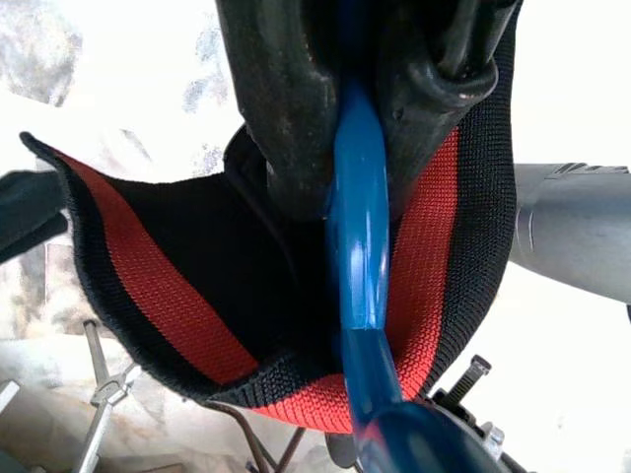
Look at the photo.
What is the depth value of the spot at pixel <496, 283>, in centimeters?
10 centimeters.
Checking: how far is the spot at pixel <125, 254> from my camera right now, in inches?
3 inches.
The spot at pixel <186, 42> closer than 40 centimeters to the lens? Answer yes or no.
No.
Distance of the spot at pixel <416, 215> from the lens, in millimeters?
97 millimeters.
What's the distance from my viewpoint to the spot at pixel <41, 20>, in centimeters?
77 centimeters.
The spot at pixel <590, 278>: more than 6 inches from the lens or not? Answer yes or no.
Yes.
